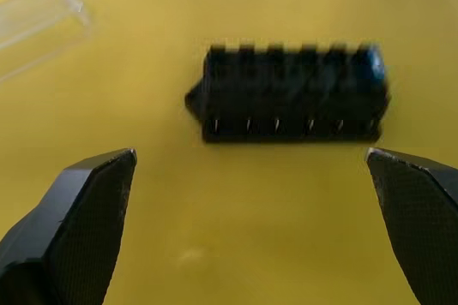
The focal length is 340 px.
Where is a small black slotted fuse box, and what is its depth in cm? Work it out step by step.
Position in the image: (274, 94)
Opposite edges: (187, 94), (388, 92)
Size in pixels = √((388 - 187)² + (94 - 92)²) = 201 px
True size ≈ 10.3 cm
Distance = focal length · true size / size in pixels = 340 · 10.3 / 201 = 17.4 cm
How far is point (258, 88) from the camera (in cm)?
16.6
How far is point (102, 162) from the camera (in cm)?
8.1
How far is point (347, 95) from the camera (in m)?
0.164
